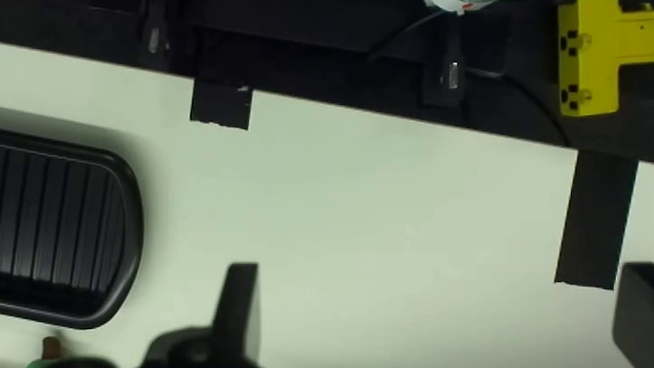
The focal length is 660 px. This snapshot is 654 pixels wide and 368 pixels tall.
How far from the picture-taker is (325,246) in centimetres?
56.5

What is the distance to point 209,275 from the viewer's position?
22.40 inches

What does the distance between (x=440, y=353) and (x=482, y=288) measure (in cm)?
6.7

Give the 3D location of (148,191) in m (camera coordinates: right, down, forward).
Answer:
(-0.152, 0.006, 0.559)

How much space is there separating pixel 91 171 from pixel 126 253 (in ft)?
0.256

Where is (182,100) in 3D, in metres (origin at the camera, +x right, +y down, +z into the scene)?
(-0.121, -0.069, 0.551)

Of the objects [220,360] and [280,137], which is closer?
[220,360]

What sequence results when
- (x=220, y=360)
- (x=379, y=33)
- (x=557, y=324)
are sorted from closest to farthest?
1. (x=220, y=360)
2. (x=379, y=33)
3. (x=557, y=324)

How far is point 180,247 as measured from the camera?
22.27 inches

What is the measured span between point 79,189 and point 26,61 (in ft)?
0.374

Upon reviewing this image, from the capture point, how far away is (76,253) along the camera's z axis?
1.858 ft

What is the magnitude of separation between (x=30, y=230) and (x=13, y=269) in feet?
0.130

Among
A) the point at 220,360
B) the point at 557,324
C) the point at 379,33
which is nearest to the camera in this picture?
the point at 220,360

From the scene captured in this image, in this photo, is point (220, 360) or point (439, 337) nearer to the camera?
point (220, 360)

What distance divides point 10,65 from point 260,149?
0.219 metres

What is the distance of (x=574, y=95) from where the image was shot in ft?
1.754

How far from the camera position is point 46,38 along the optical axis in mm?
1288

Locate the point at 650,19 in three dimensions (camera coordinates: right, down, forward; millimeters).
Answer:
(250, -127, 525)

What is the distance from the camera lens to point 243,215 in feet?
1.843

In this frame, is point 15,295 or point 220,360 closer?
point 220,360

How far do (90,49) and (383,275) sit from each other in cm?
93.8

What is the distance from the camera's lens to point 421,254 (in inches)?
22.25

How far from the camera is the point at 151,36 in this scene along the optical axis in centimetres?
51.5
